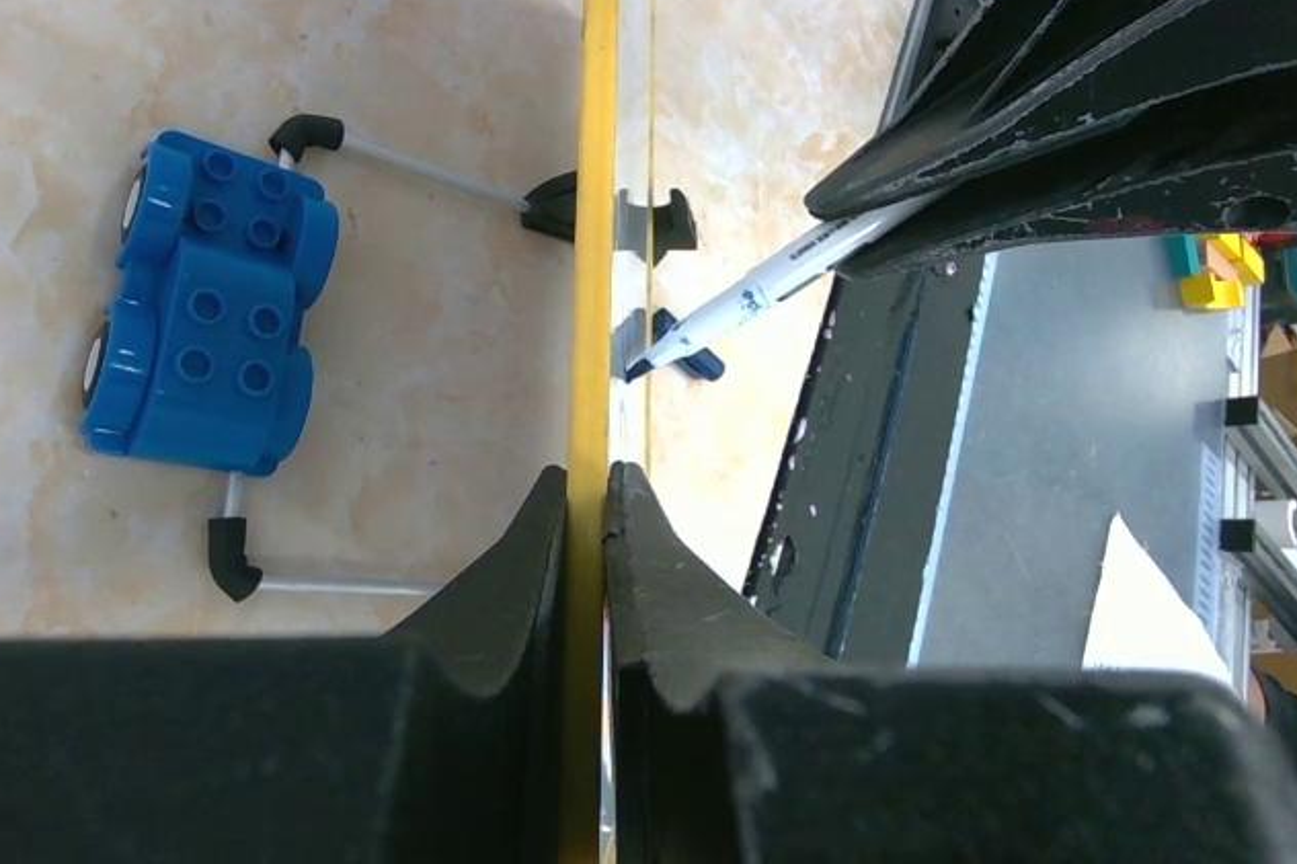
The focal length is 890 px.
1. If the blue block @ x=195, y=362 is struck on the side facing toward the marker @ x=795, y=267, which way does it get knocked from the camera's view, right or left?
left
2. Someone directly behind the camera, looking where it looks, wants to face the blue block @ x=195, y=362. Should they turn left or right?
left
